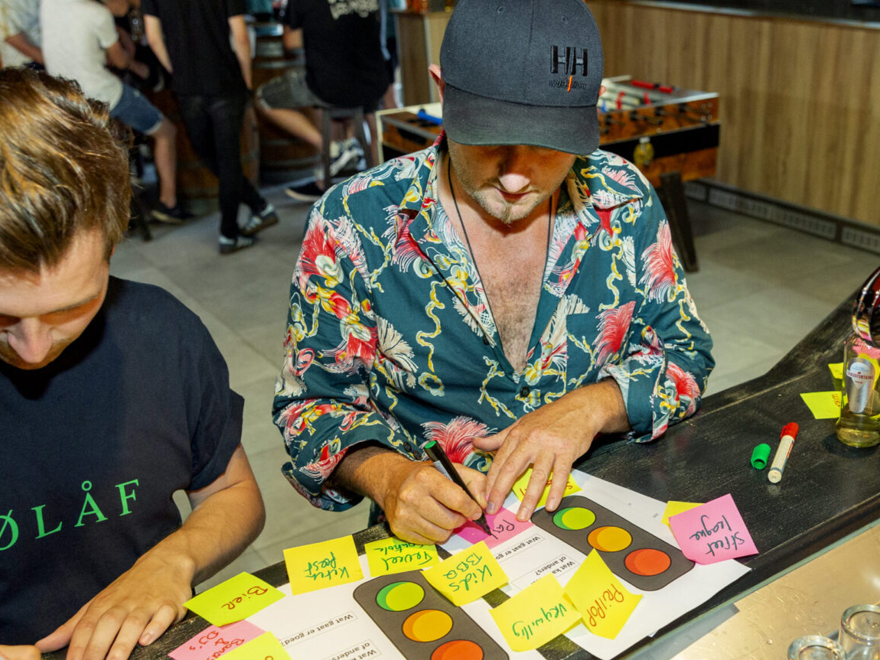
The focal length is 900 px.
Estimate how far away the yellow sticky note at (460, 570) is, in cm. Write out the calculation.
Opposite edges: (437, 590), (497, 560)
Real size ≈ 8.0 cm
Size in the image = √((497 − 437)² + (590 − 560)²) = 67 px
Depth = focal length × real size ÷ size in the image = 900 × 8.0 ÷ 67 = 107.5 cm
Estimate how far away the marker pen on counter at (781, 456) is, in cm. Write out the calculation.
Opposite edges: (793, 422), (771, 483)
Real size ≈ 9.3 cm
Size in the image = √((793 − 771)² + (483 − 422)²) = 65 px
Depth = focal length × real size ÷ size in the image = 900 × 9.3 ÷ 65 = 128.8 cm
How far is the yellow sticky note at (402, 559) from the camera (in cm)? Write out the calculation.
Opposite edges: (367, 559), (437, 548)
Real size ≈ 8.9 cm
Size in the image = √((437 − 367)² + (559 − 548)²) = 71 px
Depth = focal length × real size ÷ size in the image = 900 × 8.9 ÷ 71 = 112.8 cm
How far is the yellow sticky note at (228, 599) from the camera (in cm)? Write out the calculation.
Opposite edges: (184, 605), (282, 594)
Real size ≈ 11.5 cm
Size in the image = √((282 − 184)² + (605 − 594)²) = 99 px
Depth = focal length × real size ÷ size in the image = 900 × 11.5 ÷ 99 = 104.5 cm
